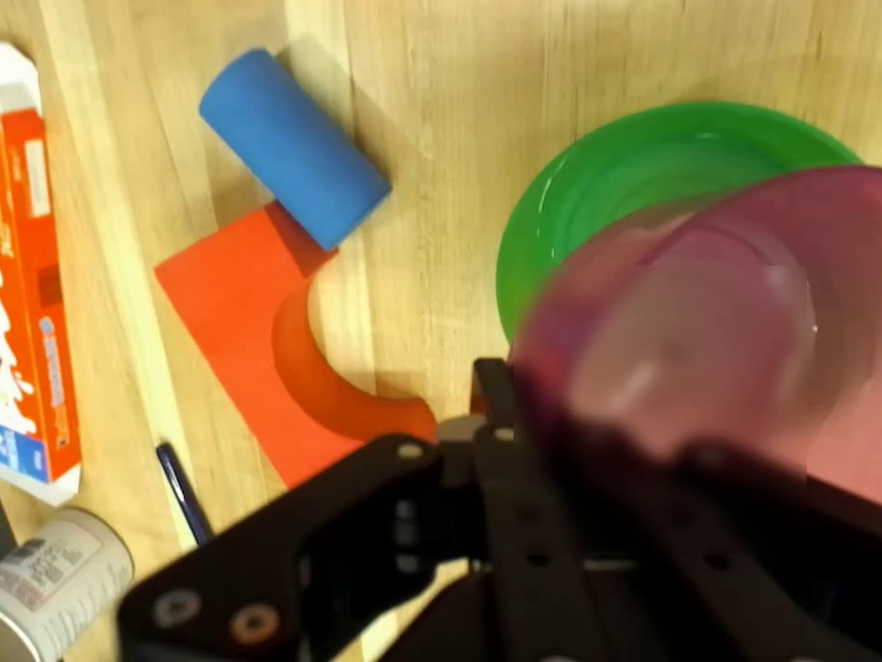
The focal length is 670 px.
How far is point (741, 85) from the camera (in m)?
0.23
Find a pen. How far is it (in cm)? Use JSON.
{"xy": [177, 481], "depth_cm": 43.9}
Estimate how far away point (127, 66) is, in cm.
32.5
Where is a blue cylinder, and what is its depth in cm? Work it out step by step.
Pixel: (259, 111)
Endpoints: (222, 71), (360, 221)
Apparent span = sqrt((360 - 222)**2 + (221 - 71)**2) = 204 px
Actual span ~ 7.9 cm
Distance from the camera = focal length * actual span / apparent span = 670 * 7.9 / 204 = 25.9 cm
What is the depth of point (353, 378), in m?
0.35
